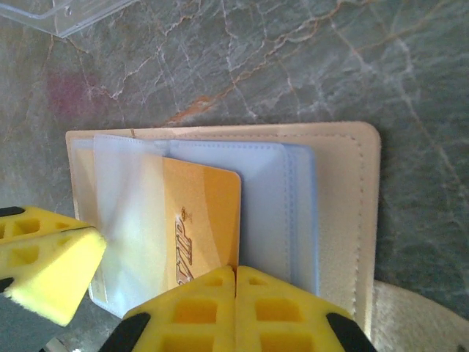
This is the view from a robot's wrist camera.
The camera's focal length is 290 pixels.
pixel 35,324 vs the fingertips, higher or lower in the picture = lower
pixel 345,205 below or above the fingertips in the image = above
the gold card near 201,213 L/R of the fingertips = left
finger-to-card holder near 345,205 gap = 4 cm
